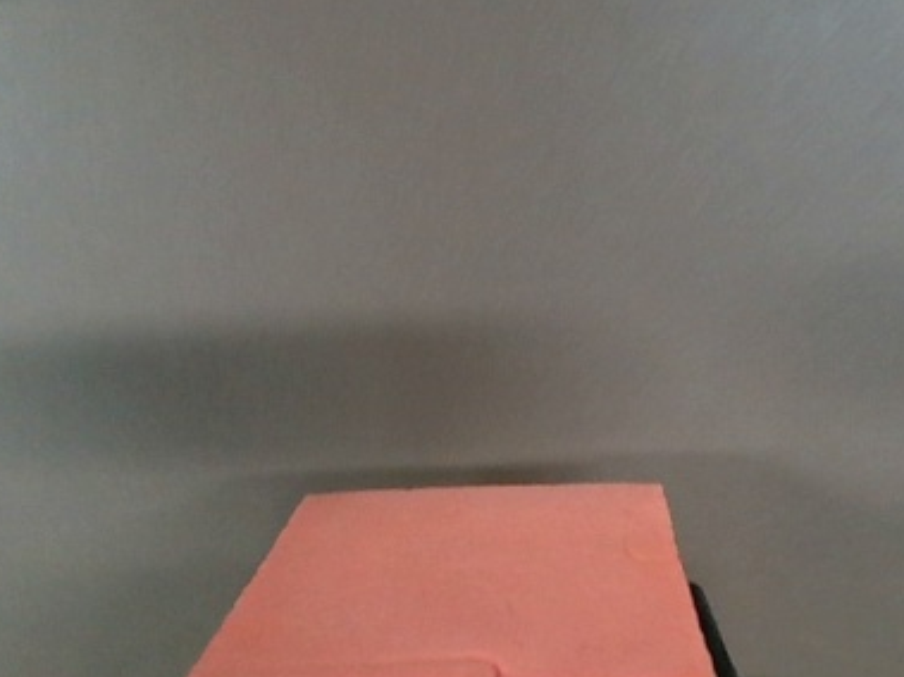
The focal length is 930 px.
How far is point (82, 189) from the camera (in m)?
0.206
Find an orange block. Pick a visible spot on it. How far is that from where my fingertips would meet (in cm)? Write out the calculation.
Where the fingertips would meet: at (481, 621), depth ~ 16.4 cm
Orange block: at (449, 668), depth ~ 10.6 cm
Ahead = object depth - fingertip depth = 10.6 - 16.4 = -5.8 cm
Right of the fingertips ~ 0.0 cm
Down from the fingertips ~ -1.5 cm
Straight-line distance = sqrt(ahead**2 + right**2 + down**2) = sqrt((-5.8)**2 + 0.0**2 + (-1.5)**2) = 6.0 cm
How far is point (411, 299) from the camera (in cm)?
20.2
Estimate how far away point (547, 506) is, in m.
0.153
